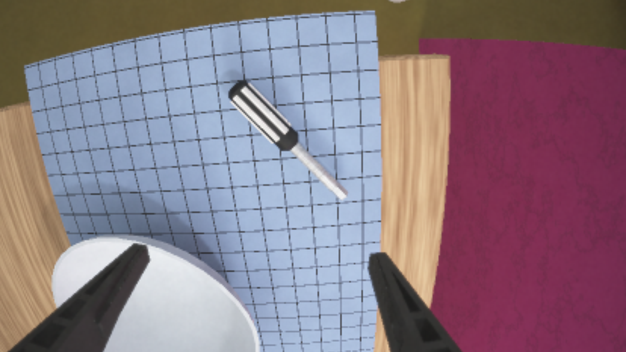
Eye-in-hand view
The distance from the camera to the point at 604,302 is 0.334 m.
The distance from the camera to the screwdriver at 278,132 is 0.199 m.
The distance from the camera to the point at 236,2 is 0.936 m.
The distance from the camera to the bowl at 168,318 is 0.266 m.
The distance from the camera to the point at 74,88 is 0.195 m.
